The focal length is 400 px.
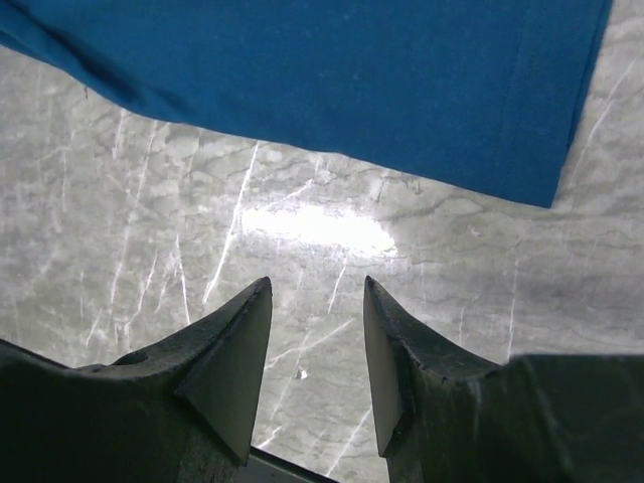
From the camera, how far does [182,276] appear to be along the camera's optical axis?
27.2 cm

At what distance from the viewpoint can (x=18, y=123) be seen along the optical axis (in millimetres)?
310

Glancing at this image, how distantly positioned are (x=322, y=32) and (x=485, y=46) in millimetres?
77

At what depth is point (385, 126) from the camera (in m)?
0.189

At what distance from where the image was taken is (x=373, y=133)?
7.56 inches

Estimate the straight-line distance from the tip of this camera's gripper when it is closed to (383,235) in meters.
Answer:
0.067

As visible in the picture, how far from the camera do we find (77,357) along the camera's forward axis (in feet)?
1.157

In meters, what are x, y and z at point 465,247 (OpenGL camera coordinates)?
(0.065, -0.003, -0.188)

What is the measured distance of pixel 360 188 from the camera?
0.204 meters

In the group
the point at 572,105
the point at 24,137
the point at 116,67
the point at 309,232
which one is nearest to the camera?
the point at 572,105

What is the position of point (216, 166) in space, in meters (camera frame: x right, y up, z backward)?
(-0.068, 0.044, -0.239)

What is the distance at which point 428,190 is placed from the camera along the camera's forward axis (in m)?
0.190

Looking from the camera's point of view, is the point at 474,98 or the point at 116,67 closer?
the point at 474,98

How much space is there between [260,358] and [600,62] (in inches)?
6.60

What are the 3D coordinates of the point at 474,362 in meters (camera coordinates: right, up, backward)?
(0.027, -0.023, -0.072)

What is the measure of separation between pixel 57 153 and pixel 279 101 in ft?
0.662

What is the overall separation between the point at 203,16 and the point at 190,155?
0.078 metres

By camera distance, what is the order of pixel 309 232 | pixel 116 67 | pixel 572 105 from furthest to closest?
pixel 116 67
pixel 309 232
pixel 572 105

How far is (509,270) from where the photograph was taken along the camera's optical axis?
182mm

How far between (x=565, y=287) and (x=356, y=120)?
123 mm

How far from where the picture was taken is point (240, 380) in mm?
102

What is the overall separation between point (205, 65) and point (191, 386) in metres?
0.205

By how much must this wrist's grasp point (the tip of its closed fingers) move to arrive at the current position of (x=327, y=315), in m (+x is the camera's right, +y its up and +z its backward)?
(0.004, -0.025, -0.081)

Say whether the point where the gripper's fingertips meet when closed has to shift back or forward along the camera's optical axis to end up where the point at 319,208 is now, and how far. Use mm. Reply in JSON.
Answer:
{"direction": "forward", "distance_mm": 67}

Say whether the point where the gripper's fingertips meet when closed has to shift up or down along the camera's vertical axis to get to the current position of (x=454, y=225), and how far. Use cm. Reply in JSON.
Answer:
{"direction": "up", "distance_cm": 2.5}

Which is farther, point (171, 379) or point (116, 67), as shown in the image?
point (116, 67)

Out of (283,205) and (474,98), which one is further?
(283,205)
